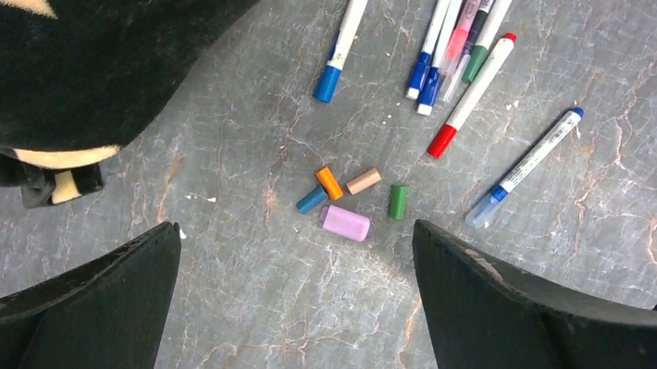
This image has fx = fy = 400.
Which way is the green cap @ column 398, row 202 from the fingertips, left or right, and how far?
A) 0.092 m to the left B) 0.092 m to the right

B

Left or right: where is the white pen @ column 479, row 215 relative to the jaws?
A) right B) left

A

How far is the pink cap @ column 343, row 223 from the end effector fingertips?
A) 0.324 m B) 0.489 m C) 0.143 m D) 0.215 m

D

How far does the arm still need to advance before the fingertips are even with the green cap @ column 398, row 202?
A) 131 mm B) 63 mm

A

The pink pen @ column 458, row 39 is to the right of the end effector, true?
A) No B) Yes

B

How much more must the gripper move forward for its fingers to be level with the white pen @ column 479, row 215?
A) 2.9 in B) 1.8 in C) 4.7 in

C

